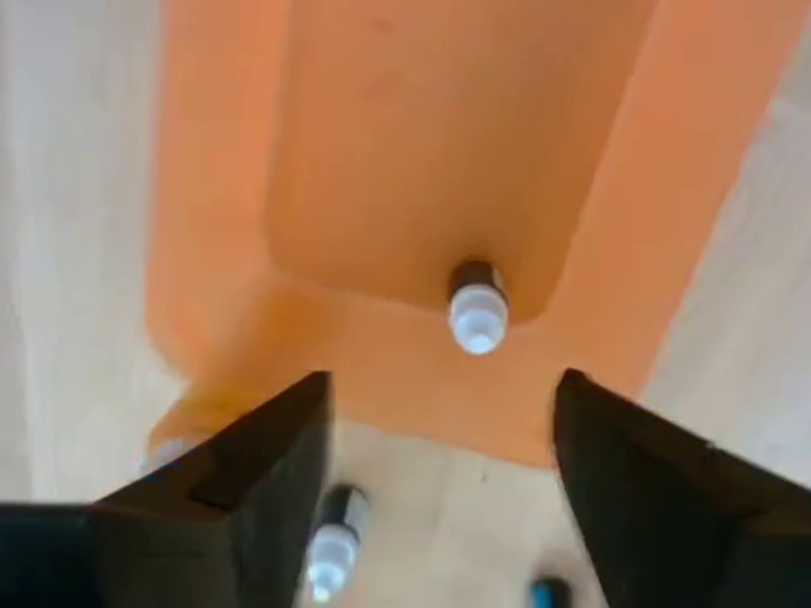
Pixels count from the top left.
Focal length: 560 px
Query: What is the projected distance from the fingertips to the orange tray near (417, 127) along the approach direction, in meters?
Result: 0.096m
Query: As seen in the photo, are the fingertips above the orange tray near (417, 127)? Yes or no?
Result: no
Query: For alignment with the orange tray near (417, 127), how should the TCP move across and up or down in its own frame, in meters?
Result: right 0.001m and up 0.046m
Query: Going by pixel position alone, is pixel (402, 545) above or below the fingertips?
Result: below
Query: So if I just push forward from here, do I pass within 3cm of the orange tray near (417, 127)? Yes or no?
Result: no
